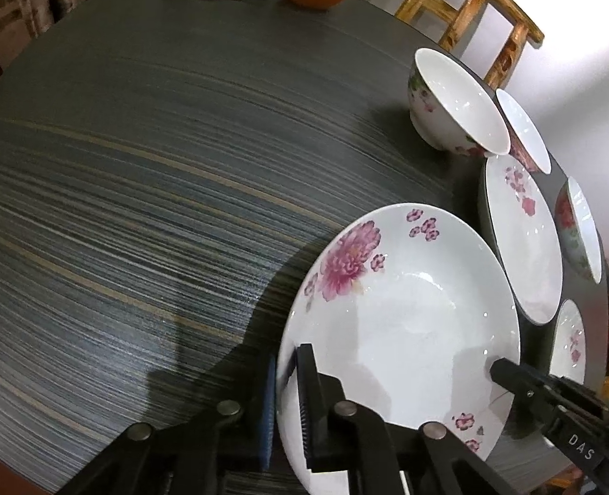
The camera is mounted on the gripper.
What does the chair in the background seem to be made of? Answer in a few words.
Light brown wood
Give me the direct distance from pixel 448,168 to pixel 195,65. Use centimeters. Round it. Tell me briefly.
About 22 centimetres, straight-line.
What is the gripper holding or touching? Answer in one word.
Plate
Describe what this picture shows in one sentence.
A black robot gripper is at the edge of a white floral plate on a dark streaked table, with more floral dishes and bowls along the right side.
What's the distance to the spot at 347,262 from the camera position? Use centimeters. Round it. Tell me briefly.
It's about 15 centimetres away.
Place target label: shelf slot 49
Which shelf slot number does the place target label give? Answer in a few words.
Slot 49
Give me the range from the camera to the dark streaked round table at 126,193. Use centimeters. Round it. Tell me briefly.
Approximately 13 centimetres.
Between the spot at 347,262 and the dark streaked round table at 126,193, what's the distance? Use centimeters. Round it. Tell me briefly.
About 12 centimetres.
